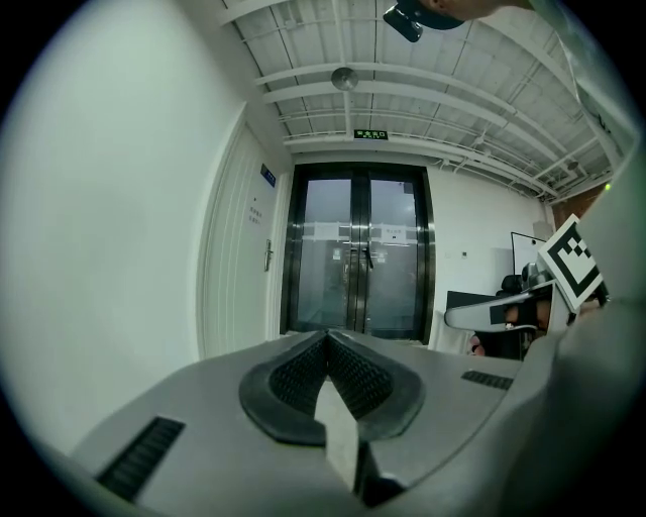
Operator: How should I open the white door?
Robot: Grip its handle and move it gently
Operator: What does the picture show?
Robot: A fisheye view past a gripper shows a white-walled room with a dark-framed glass double door, a white door on the left, and part of a person and a black-and-white marker on the right.
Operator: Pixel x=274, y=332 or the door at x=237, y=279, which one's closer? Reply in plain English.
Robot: Between the door at x=237, y=279 and pixel x=274, y=332, the one closer to the camera is the door at x=237, y=279.
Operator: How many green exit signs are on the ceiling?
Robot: Just one
